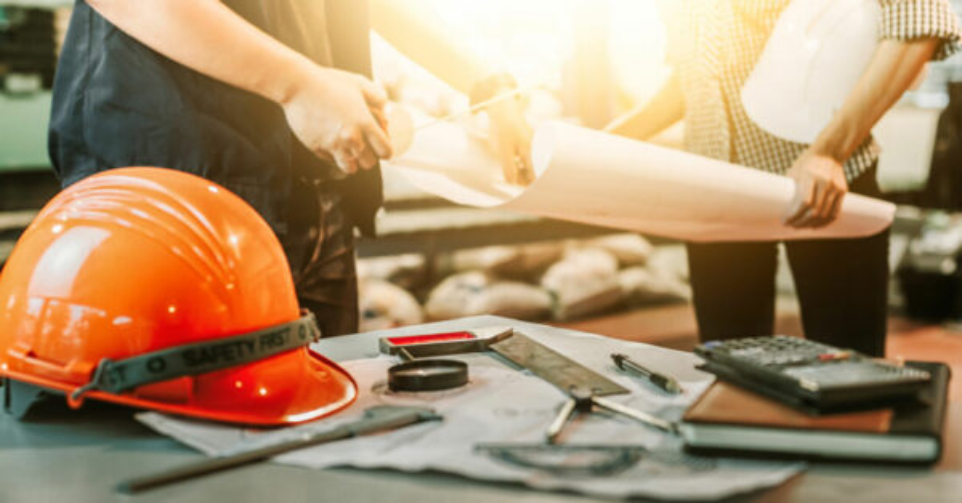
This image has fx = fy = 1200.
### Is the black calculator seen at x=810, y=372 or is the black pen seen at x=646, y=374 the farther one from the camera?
the black pen

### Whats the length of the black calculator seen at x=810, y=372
18.7 cm

